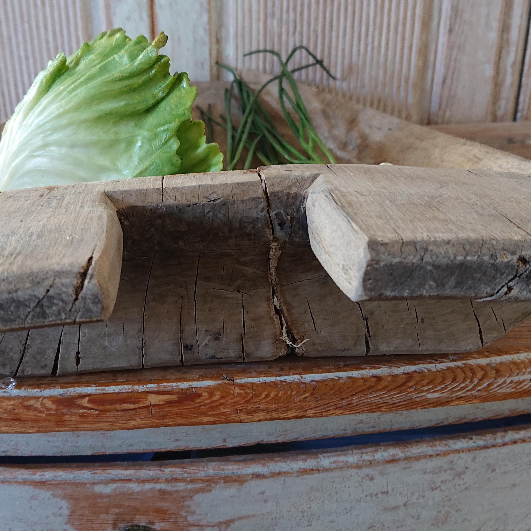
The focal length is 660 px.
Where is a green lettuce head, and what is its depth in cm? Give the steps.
Location: (105, 119)
Edge pixels: (1, 140), (193, 100)
Apparent size = sqrt((193 - 1)^2 + (140 - 100)^2) = 196 px
Physical size: about 13.4 cm
Distance = focal length * physical size / apparent size = 660 * 13.4 / 196 = 45.1 cm
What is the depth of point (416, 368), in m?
0.325
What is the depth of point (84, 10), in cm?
70.9
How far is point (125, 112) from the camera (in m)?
0.446
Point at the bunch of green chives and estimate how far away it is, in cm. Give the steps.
Location: (261, 123)
Edge pixels: (226, 169), (321, 59)
Apparent size = sqrt((321 - 226)^2 + (169 - 59)^2) = 145 px
Physical size: about 14.1 cm
Distance = focal length * physical size / apparent size = 660 * 14.1 / 145 = 64.2 cm
